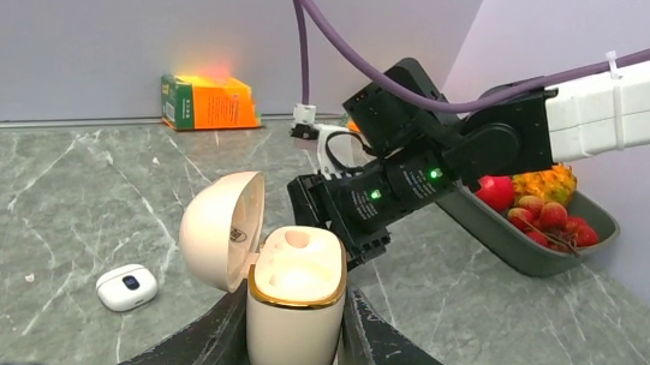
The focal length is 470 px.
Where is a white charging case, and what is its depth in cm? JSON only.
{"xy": [125, 288], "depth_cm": 44.8}
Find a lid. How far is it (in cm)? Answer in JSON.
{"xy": [221, 222], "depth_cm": 10.3}
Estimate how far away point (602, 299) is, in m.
0.70
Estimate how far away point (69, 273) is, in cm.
47.1
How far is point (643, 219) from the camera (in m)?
0.75
